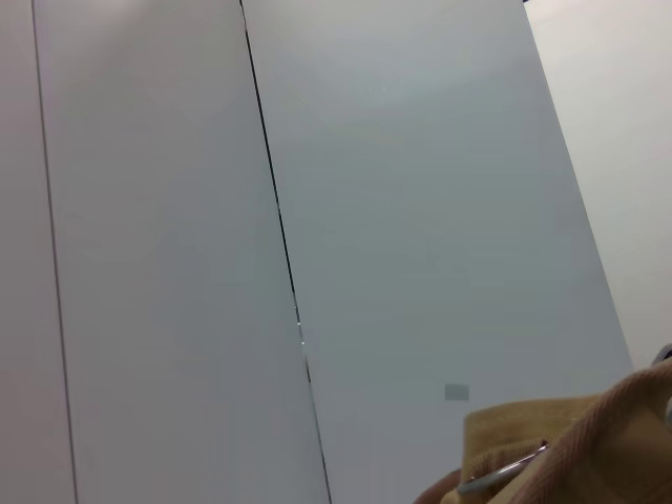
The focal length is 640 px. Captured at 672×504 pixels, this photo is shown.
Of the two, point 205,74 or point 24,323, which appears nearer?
point 24,323

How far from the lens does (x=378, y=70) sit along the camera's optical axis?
922 millimetres

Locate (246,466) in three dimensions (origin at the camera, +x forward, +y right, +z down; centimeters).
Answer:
(72.4, -9.3, 23.9)

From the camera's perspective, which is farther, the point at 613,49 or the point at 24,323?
the point at 613,49

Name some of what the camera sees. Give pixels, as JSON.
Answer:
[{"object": "bag", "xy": [567, 450]}]

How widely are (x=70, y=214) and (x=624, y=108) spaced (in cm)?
103.3

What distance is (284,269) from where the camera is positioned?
927mm

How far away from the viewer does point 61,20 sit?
26.12 inches

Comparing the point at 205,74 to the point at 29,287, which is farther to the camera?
the point at 205,74

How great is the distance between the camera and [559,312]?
2.548 feet

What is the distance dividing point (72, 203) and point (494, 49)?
1.869 feet

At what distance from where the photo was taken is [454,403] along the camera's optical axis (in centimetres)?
81.3

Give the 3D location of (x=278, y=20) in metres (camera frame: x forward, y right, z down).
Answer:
(1.005, -0.079, -0.367)

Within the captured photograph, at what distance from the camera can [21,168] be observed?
0.561m

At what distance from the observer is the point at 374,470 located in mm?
843

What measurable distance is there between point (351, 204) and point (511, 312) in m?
0.268

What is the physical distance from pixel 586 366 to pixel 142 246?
523mm

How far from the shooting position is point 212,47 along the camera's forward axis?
0.924 metres
